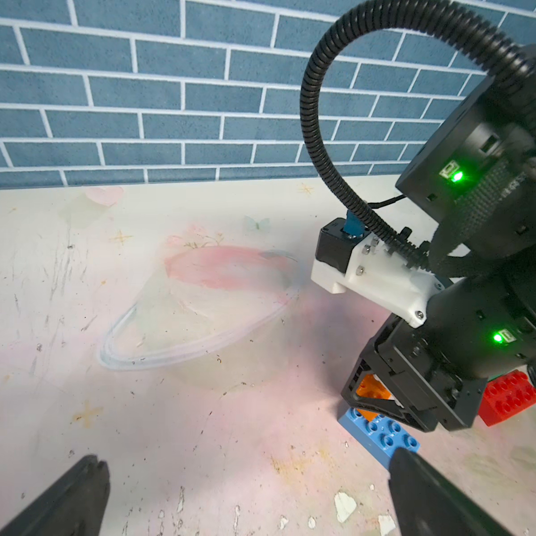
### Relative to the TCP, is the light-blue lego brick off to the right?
yep

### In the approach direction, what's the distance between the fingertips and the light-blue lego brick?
I'd say 11.8 cm.

